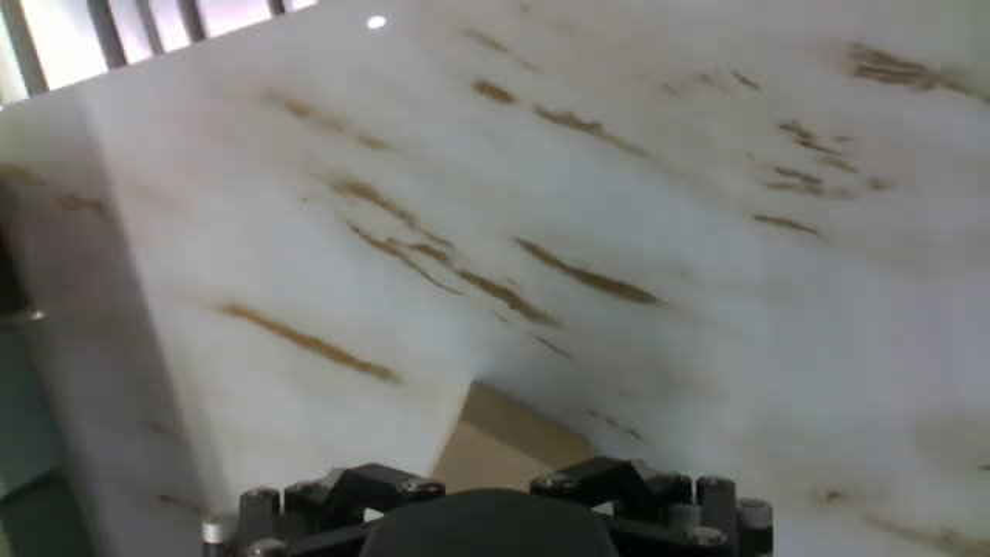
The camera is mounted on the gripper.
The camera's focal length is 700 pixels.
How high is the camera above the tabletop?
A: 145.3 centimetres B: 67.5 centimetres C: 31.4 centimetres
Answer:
C
